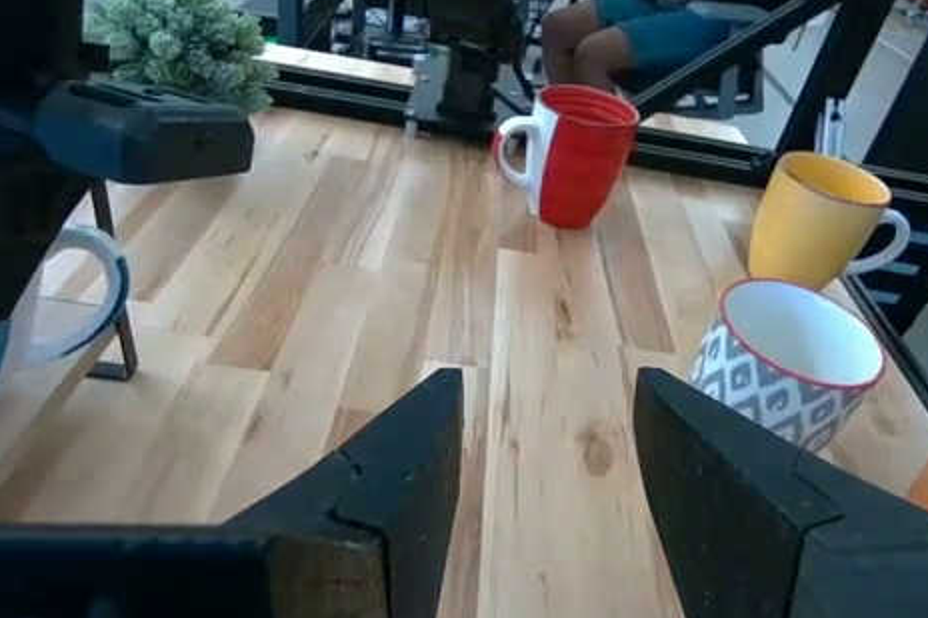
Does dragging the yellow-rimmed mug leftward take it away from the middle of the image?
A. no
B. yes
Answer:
A.
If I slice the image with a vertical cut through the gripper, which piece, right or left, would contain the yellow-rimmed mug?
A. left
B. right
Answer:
B.
